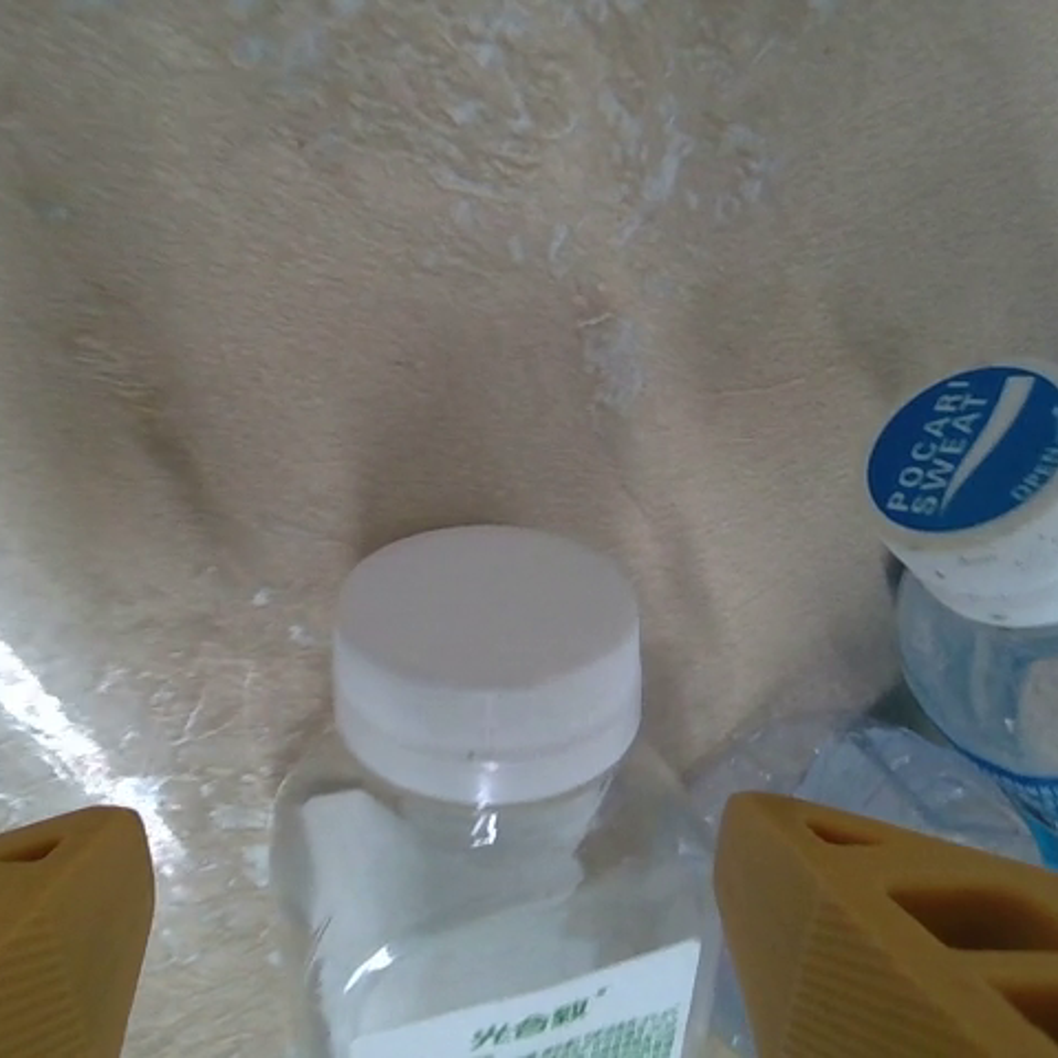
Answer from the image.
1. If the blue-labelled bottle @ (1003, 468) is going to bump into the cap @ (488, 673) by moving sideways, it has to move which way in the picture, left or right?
left
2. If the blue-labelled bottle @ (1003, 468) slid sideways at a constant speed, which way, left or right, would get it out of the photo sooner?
right
